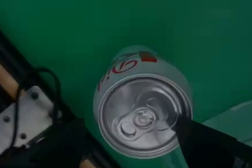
Input: The silver-grey soda can @ 143,115 — how much sideways and how much up or down to line up?
Output: right by 0.8 centimeters, then up by 0.7 centimeters
